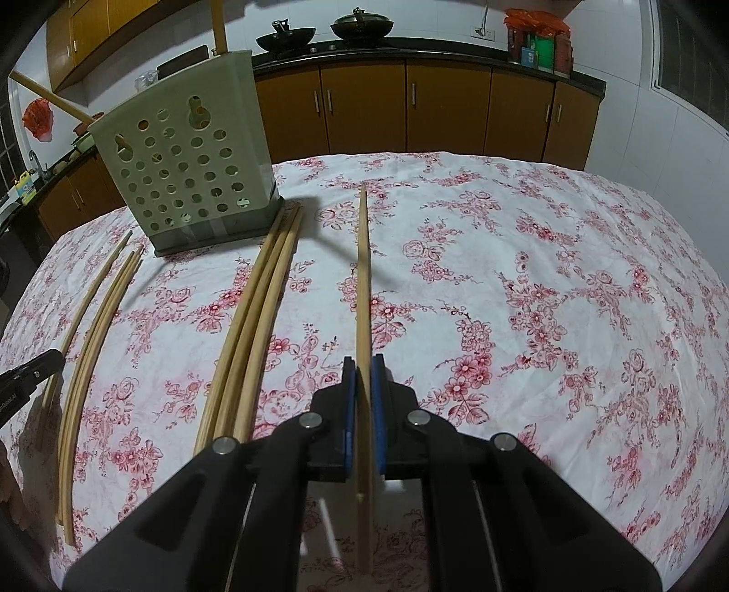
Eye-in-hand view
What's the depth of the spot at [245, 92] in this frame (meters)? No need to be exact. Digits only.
0.14
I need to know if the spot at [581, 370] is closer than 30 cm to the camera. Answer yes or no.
yes
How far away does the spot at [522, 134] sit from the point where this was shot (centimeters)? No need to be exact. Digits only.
113
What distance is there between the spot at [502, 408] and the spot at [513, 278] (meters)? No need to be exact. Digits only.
0.09
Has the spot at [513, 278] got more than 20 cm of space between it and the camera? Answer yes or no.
no
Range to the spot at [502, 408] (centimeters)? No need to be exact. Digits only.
11
